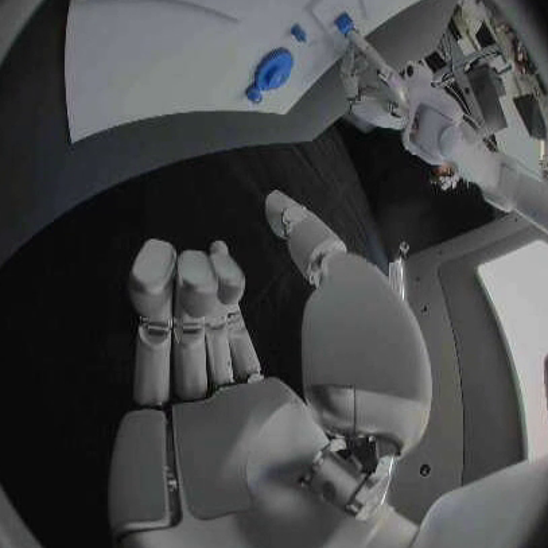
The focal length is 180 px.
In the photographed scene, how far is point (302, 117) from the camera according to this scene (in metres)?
0.458

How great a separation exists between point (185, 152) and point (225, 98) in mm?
105

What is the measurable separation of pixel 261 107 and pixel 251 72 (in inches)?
4.12

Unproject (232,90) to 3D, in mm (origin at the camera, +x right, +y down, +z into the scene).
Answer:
(-55, -203, 199)

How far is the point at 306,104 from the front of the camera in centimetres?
38.6

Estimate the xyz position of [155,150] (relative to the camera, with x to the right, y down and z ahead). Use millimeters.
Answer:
(-164, -141, 199)

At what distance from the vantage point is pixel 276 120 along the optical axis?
38.4 centimetres

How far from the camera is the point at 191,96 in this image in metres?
0.162

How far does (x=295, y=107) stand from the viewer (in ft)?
1.204

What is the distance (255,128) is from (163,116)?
0.788 ft

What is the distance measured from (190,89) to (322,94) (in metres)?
0.375

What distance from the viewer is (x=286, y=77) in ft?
0.668

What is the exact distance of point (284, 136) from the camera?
525mm

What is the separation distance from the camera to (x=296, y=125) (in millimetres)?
494

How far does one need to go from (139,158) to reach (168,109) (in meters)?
0.074

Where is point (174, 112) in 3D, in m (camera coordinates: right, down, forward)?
(-0.118, -0.158, 0.167)

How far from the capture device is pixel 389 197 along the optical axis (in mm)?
2628

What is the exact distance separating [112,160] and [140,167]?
0.056 meters
